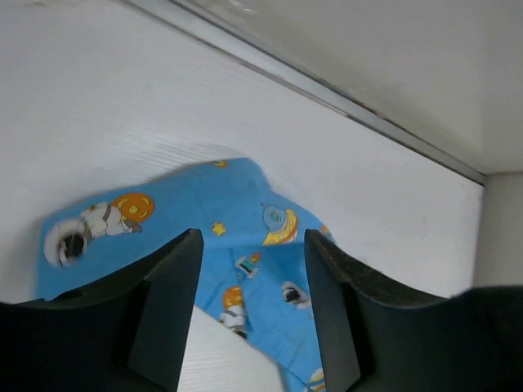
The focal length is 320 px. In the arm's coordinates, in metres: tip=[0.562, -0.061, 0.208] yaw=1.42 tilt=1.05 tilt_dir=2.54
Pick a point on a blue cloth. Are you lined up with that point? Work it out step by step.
Blue cloth: pixel (253, 287)
Where the gripper would land if lowered straight down: (144, 221)
Error right in the image ≈ 0.130 m
Error up in the image ≈ -0.084 m
Image right, in the arm's axes = (cos(yaw), sin(yaw)) = (cos(1.42), sin(1.42)) = (0.150, 0.989)
Image up, in the arm's axes = (-sin(yaw), cos(yaw)) = (-0.989, 0.150)
Move = error right × image right + error up × image up = 0.130 × (0.150, 0.989) + (-0.084) × (-0.989, 0.150) = (0.103, 0.116) m
Goal = tip + move = (0.562, -0.061) + (0.103, 0.116) = (0.665, 0.055) m
Distance to move = √(0.103² + 0.116²) = 0.155 m
Lined up (within 0.02 m)? 0.155 ≥ 0.02, so no
